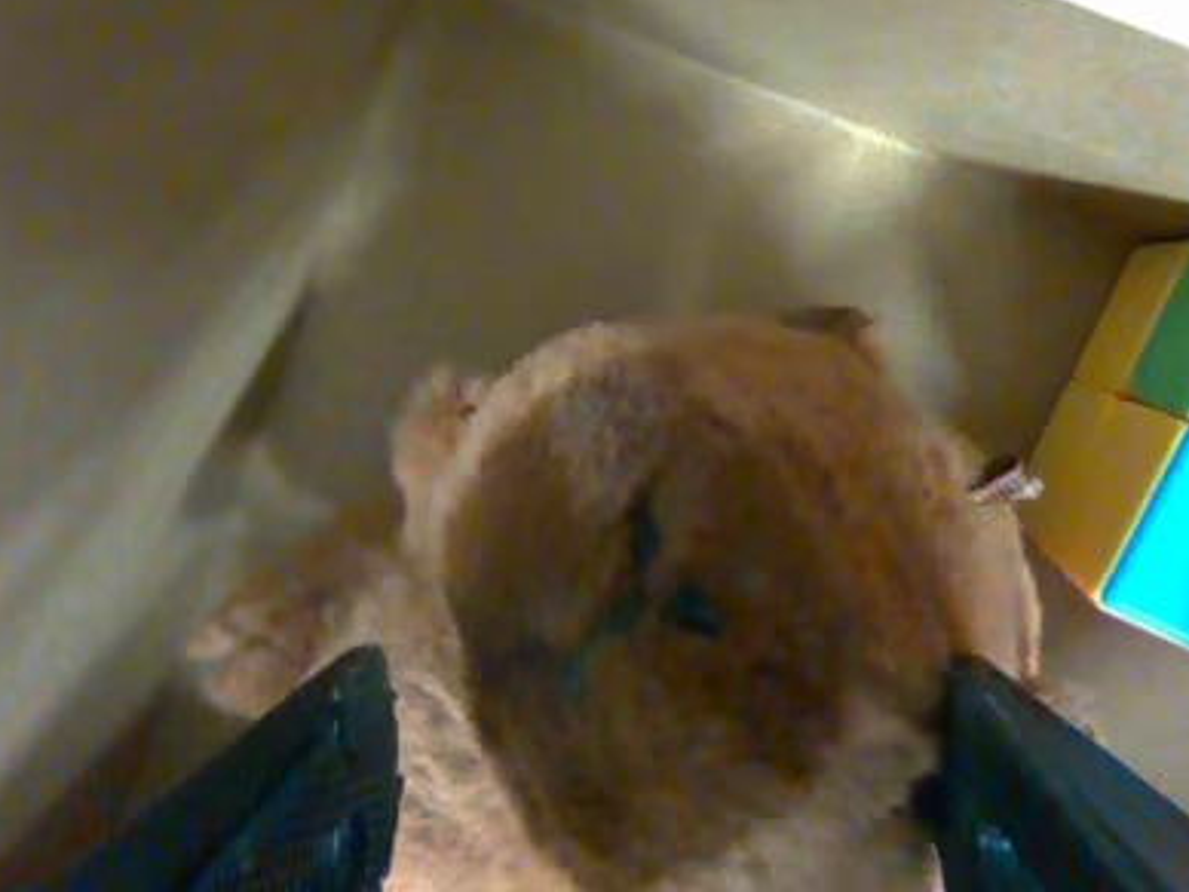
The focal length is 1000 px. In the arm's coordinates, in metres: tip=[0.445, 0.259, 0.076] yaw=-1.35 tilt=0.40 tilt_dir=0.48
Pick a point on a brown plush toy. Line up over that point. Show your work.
Brown plush toy: at (687, 583)
Spot straight below the gripper: (666, 702)
Gap right in the picture ≈ 0.003 m
Gap up in the picture ≈ 0.012 m
Picture right, in the arm's axes = (cos(yaw), sin(yaw)) = (cos(-1.35), sin(-1.35)) = (0.219, -0.976)
Picture up, in the arm's axes = (-sin(yaw), cos(yaw)) = (0.976, 0.219)
Move = gap right × picture right + gap up × picture up = 0.003 × (0.219, -0.976) + 0.012 × (0.976, 0.219) = (0.012, 0.000) m
Target = tip + move = (0.445, 0.259) + (0.012, 0.000) = (0.457, 0.259) m
Length of the move = √(0.012² + 0.000²) = 0.012 m
Already lined up (within 0.02 m)? 0.012 < 0.02, so yes
